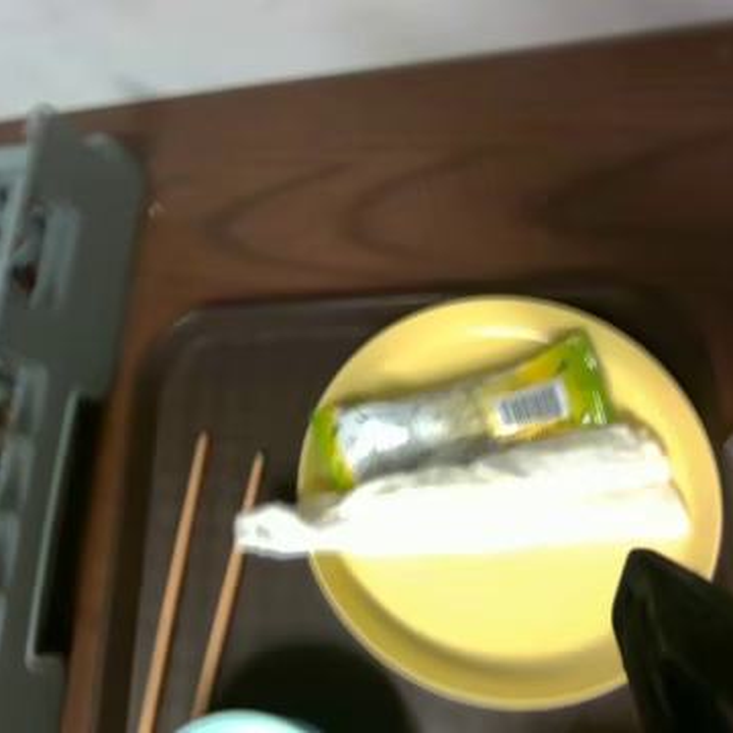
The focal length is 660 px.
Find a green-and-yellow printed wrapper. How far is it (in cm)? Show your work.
Position in the image: (542, 398)
Endpoints: (323, 457), (602, 374)
Size in the image = sqrt((602 - 323)^2 + (457 - 374)^2) = 291 px
Physical size ≈ 13.6 cm
Depth = focal length * physical size / size in the image = 660 * 13.6 / 291 = 30.8 cm
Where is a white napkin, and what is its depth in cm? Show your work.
Position in the image: (575, 487)
Endpoints: (243, 514), (670, 480)
Size in the image = sqrt((670 - 243)^2 + (514 - 480)^2) = 428 px
Physical size ≈ 19.4 cm
Depth = focal length * physical size / size in the image = 660 * 19.4 / 428 = 29.9 cm
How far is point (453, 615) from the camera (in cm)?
31.2
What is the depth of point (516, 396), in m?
0.308
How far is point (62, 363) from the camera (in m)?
0.375
